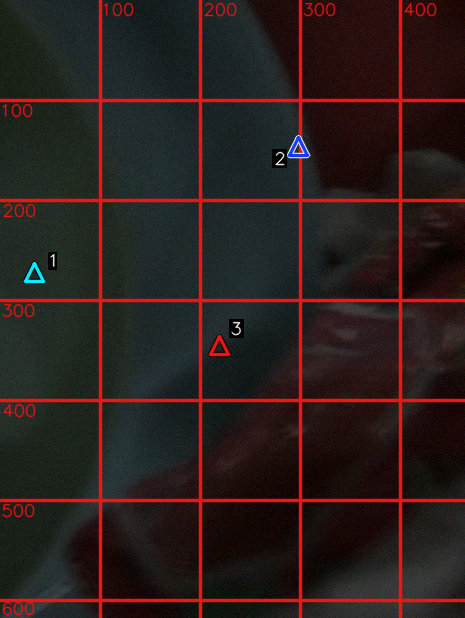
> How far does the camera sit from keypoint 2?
0.135 metres
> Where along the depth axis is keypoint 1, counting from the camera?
0.141 metres
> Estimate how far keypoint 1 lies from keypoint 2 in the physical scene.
0.055 metres
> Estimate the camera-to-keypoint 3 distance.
0.150 metres
